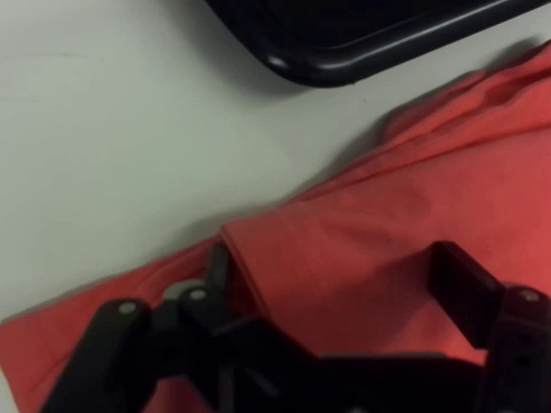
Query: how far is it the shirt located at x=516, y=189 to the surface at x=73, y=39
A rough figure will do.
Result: 18 centimetres.
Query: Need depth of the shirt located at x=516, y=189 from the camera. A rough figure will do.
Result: 16 centimetres.
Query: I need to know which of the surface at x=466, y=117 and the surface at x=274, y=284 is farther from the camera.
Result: The surface at x=466, y=117.
